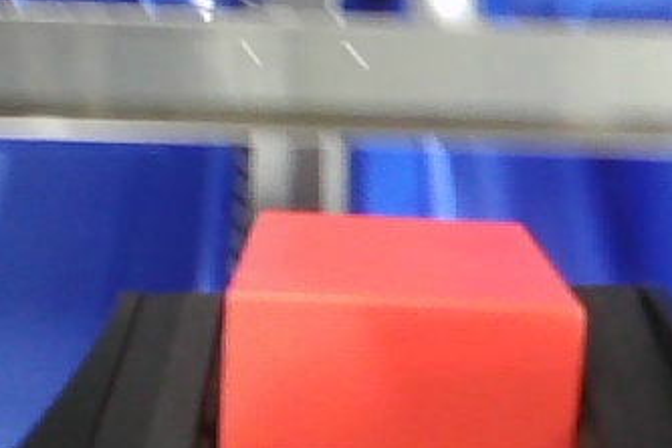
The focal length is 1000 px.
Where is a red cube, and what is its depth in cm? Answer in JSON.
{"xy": [406, 352], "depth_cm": 9.7}
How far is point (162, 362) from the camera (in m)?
0.099
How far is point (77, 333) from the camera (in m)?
1.020
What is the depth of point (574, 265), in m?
0.983
